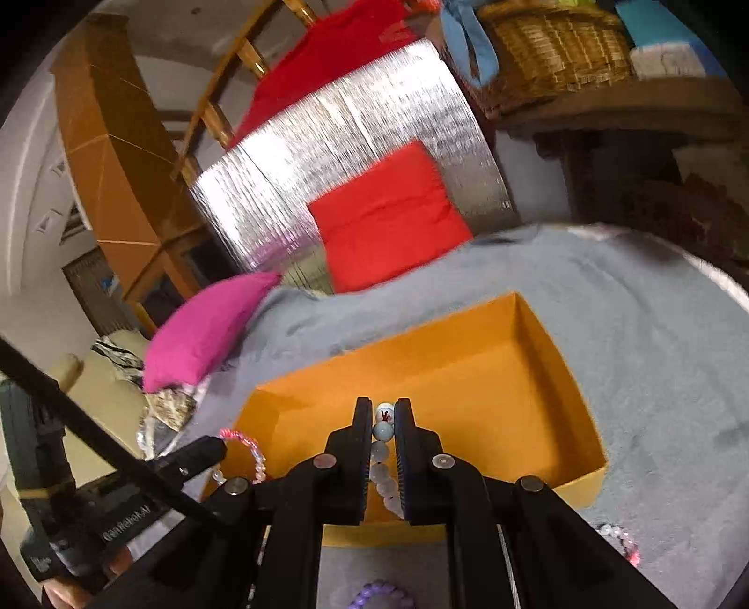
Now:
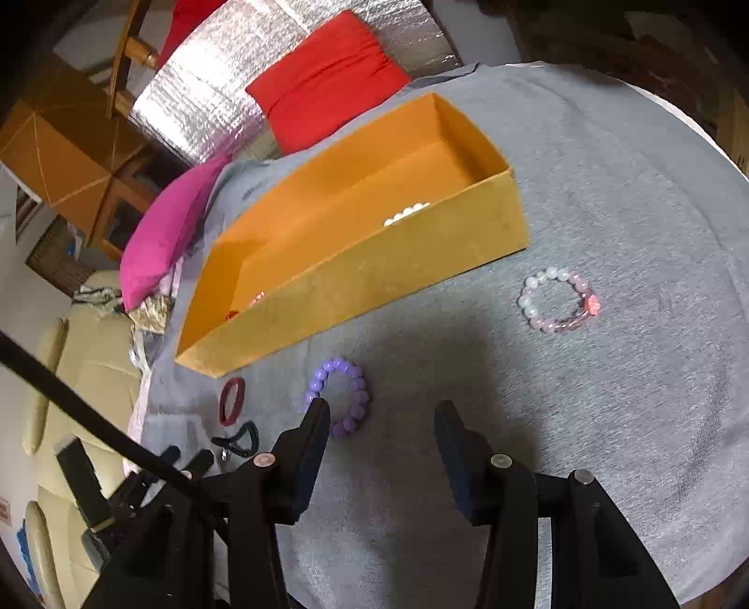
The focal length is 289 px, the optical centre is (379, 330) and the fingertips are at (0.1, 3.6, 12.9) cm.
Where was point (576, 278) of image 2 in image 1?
[625, 536]
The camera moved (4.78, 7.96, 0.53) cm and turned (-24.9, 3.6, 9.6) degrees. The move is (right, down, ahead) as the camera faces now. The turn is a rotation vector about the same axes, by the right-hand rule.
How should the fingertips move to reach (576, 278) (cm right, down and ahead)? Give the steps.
Match in image 1: (625, 536)
Lens distortion: too large to triangulate
Depth by eye ≈ 14.1 cm
Right of the camera ≈ 11.8 cm
Down from the camera ≈ -3.1 cm
Offset = (right, down, depth) − fingertips = (11.8, -3.1, 14.1) − (0.1, 3.6, 12.9) = (11.7, -6.7, 1.2) cm
Between the fingers? no
